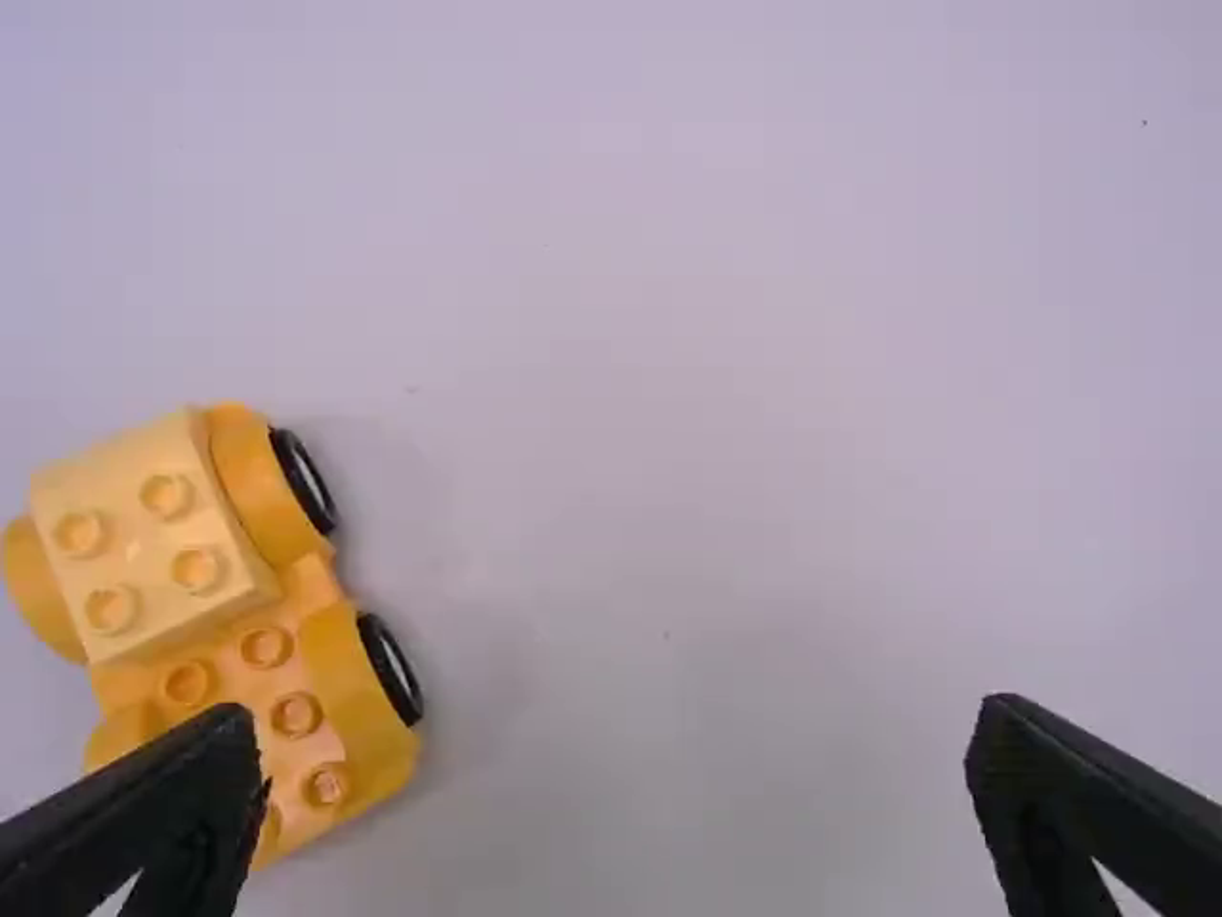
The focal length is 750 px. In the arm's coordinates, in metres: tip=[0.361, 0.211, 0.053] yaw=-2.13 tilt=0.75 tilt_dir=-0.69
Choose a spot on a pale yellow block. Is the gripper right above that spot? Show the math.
Pale yellow block: pixel (155, 537)
Spot straight below the gripper: (573, 718)
Offset right in the picture ≈ -0.084 m
Offset up in the picture ≈ 0.035 m
Picture right, in the arm's axes = (cos(yaw), sin(yaw)) = (cos(-2.13), sin(-2.13)) = (-0.531, -0.848)
Picture up, in the arm's axes = (-sin(yaw), cos(yaw)) = (0.848, -0.531)
Move = offset right × picture right + offset up × picture up = -0.084 × (-0.531, -0.848) + 0.035 × (0.848, -0.531) = (0.074, 0.053) m
Target = tip + move = (0.361, 0.211) + (0.074, 0.053) = (0.435, 0.264) m
Distance to move = √(0.074² + 0.053²) = 0.091 m
Lined up (within 0.02 m)? 0.091 ≥ 0.02, so no
